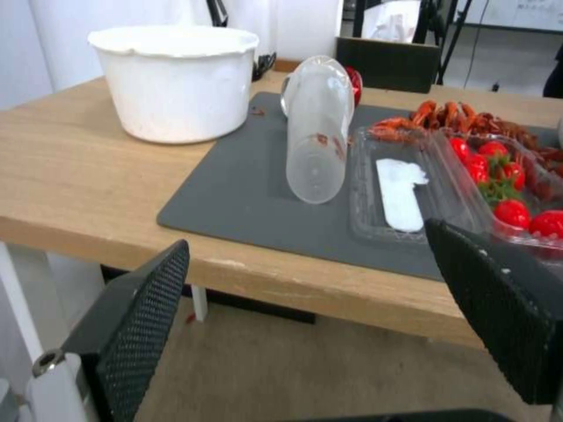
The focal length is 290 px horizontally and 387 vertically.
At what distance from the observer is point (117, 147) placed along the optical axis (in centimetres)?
37.7

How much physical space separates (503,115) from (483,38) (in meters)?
2.357

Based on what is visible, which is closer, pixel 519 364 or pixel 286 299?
pixel 519 364

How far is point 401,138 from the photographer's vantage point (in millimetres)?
410

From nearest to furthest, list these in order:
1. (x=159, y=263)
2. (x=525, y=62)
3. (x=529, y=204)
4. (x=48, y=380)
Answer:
(x=48, y=380) → (x=159, y=263) → (x=529, y=204) → (x=525, y=62)

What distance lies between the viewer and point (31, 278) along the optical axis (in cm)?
44.2

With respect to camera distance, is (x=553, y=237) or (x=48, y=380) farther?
(x=553, y=237)

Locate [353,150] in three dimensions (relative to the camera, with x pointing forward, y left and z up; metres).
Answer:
(0.378, -0.097, 0.063)

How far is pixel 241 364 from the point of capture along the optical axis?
1.025 meters

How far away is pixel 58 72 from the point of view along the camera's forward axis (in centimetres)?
93.4

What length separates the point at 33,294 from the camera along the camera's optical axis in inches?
17.80

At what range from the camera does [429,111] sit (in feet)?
1.441

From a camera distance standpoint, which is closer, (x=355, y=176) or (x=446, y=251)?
(x=446, y=251)

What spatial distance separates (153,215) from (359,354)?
0.990m

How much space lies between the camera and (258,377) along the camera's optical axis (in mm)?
993

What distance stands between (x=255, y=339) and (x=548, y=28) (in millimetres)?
2688

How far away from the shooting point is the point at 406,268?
0.755ft

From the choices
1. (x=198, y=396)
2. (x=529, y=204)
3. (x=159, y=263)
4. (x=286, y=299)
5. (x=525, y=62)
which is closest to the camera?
(x=159, y=263)

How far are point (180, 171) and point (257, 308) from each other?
92.3 cm

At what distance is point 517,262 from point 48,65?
1.211 meters

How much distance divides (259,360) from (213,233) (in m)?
0.877

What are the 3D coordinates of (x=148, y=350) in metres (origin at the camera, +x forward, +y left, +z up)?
(0.088, 0.041, -0.032)

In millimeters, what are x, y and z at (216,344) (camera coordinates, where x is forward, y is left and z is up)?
(1076, 244, -370)
